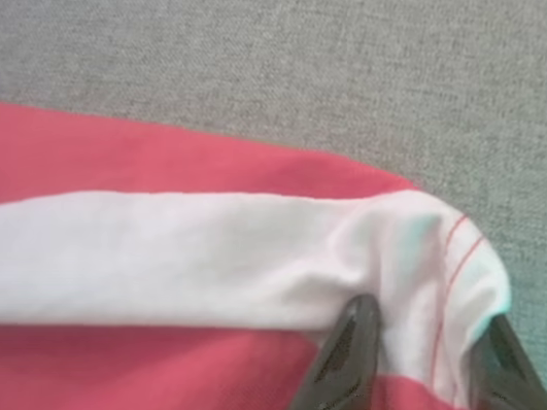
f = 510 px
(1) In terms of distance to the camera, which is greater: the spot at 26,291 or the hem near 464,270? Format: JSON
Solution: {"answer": "spot at 26,291"}
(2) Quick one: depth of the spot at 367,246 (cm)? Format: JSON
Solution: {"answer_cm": 9.7}
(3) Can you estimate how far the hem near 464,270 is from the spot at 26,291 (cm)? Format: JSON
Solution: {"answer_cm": 8.5}
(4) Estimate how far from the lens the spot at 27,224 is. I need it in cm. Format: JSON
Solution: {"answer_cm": 12.2}
